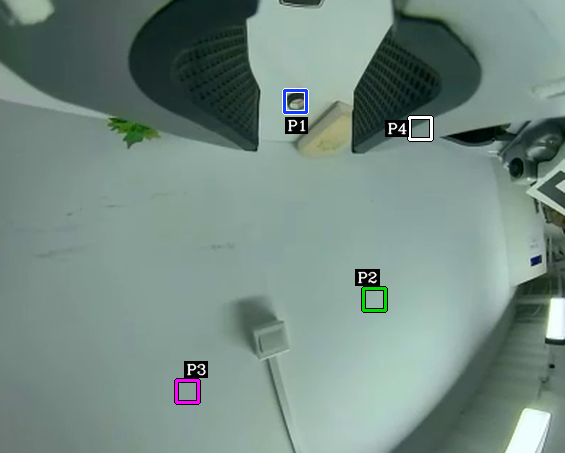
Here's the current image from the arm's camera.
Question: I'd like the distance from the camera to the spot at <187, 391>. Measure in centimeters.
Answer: 44

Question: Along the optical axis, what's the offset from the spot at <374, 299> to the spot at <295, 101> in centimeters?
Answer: -25

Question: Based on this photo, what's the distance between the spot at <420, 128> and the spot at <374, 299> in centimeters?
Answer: 79

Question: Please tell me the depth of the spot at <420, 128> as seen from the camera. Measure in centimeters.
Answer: 8

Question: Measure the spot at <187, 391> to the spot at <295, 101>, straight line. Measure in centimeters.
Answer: 76

